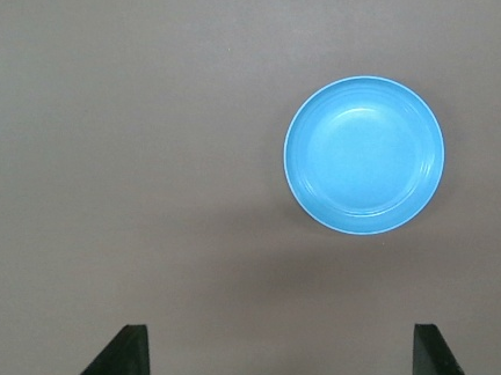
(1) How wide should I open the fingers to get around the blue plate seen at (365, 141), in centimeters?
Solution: 20
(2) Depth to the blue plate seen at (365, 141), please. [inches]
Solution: 22
